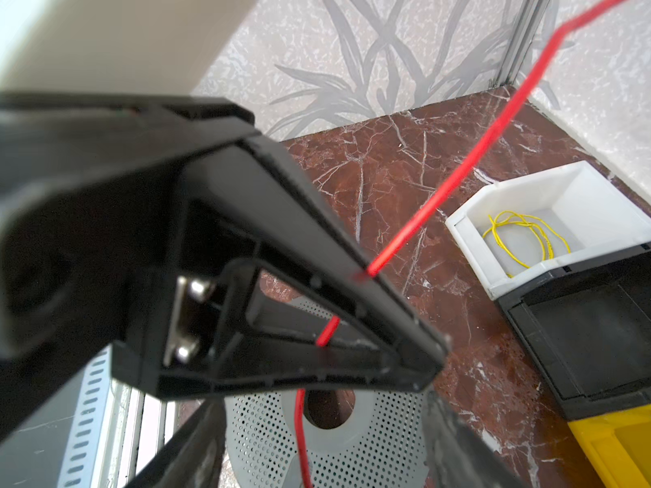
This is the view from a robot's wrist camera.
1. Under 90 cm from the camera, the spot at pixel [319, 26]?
yes
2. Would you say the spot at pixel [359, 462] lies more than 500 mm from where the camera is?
no
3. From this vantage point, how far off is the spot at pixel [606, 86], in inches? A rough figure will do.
19
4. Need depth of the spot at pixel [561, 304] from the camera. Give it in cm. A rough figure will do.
35
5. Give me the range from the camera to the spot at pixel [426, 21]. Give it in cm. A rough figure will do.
54
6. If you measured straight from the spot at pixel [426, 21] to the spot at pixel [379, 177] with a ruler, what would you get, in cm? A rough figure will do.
31
